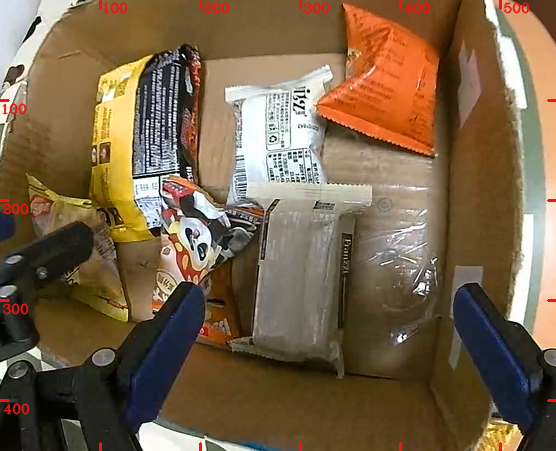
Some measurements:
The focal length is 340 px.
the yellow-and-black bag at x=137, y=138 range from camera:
25.0cm.
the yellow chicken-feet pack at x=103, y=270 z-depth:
26.3cm.
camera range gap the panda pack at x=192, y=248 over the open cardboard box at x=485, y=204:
8.8cm.
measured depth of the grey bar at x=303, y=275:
19.9cm.
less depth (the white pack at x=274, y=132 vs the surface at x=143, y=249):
The white pack at x=274, y=132.
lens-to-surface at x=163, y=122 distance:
24.4cm.
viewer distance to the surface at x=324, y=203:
21.1cm.
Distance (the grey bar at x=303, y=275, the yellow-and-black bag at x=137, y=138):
16.9cm.
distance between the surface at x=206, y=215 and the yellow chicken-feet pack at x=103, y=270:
12.1cm.
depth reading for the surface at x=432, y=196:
20.9cm.
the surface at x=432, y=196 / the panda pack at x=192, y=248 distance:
16.4cm.
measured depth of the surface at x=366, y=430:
13.5cm.
